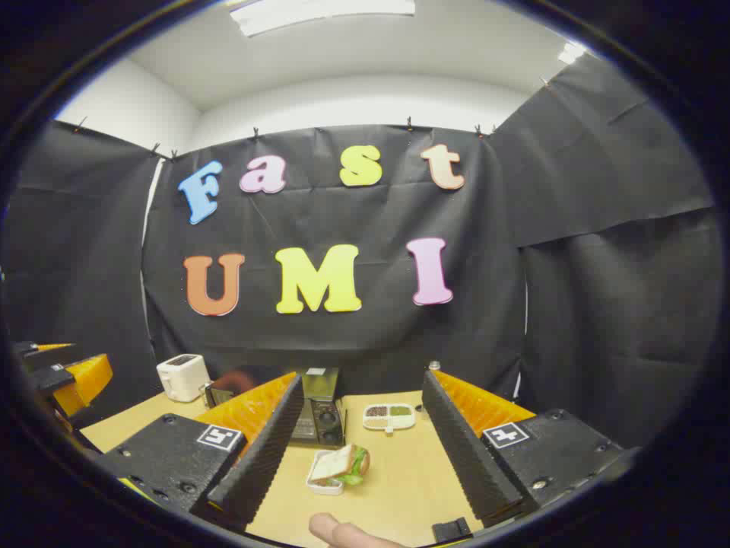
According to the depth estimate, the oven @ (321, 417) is 51.1 cm from the camera.
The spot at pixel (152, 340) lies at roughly 85.0 cm from the camera.
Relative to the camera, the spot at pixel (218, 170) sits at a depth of 97.1 cm.
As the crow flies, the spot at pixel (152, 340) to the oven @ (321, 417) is 102.6 cm.
